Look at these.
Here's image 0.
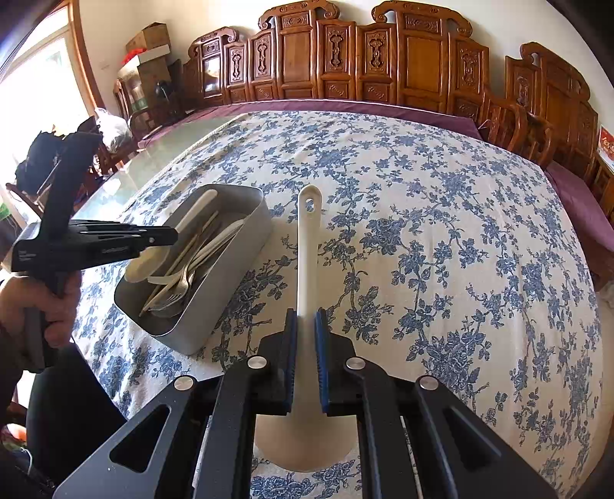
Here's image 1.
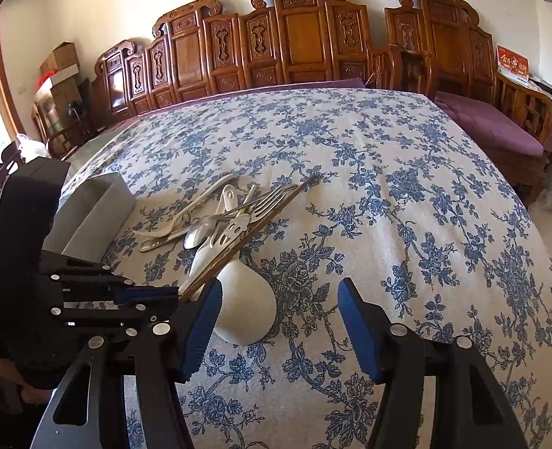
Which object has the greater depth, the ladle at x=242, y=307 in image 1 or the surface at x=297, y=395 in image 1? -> It would be the ladle at x=242, y=307 in image 1.
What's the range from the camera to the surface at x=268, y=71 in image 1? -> About 110.4 centimeters from the camera.
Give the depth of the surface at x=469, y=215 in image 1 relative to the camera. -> Roughly 20.0 centimeters.
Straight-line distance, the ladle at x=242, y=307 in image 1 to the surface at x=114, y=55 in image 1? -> Around 205.8 centimeters, point to point.
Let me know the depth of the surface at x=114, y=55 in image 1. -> The camera is 113.5 centimeters from the surface at x=114, y=55 in image 1.
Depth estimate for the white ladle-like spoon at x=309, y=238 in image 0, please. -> That's 14.5 centimeters.
